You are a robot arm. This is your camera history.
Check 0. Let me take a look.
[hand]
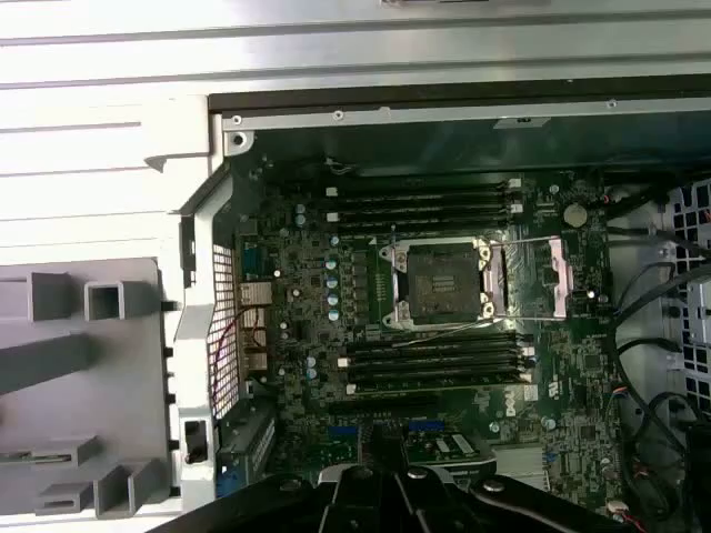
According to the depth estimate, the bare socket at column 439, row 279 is 0.360 metres from the camera.
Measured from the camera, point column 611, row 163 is 0.353 metres away.
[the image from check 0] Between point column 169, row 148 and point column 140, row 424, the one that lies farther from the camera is point column 140, row 424.
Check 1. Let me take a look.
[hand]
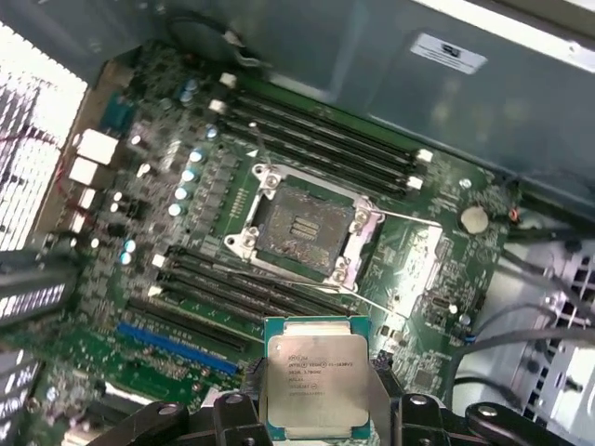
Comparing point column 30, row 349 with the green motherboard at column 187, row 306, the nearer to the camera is point column 30, row 349.
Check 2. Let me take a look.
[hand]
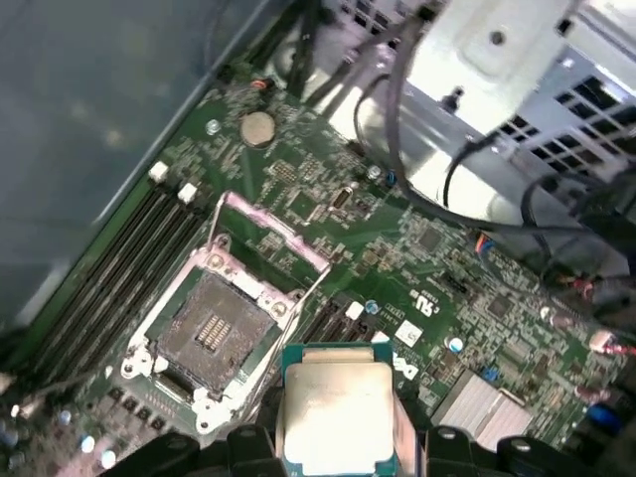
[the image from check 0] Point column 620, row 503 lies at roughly 0.358 metres from the camera.
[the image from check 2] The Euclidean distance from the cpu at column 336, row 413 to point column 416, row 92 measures 0.132 metres.
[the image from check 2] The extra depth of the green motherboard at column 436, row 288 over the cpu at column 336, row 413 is 0.086 metres.
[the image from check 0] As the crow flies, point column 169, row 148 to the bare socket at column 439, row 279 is 0.227 metres.
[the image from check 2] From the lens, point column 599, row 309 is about 0.239 metres away.
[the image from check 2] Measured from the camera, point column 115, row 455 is 0.233 metres away.
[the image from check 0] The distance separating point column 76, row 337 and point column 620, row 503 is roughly 0.467 metres.
